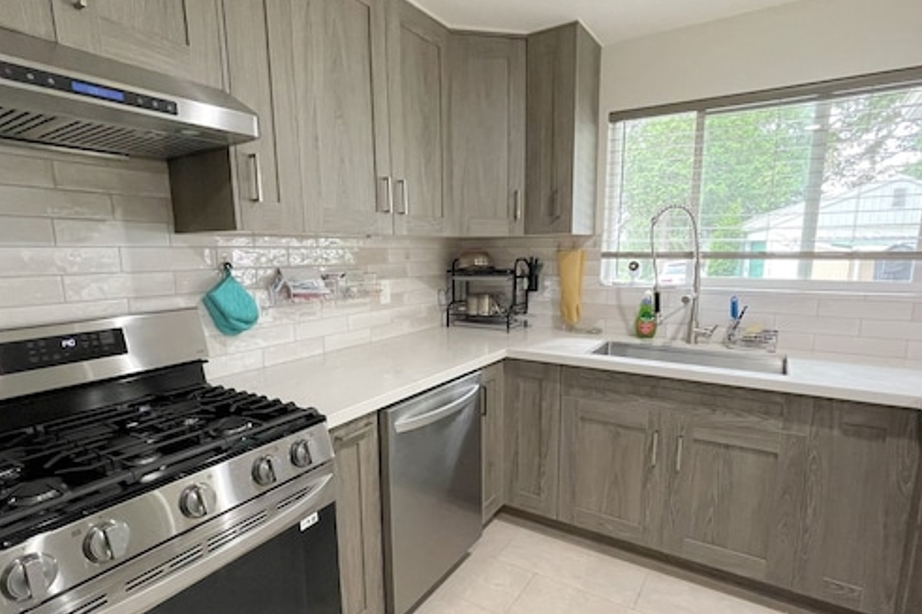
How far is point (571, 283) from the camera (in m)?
2.56
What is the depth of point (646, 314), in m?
2.41
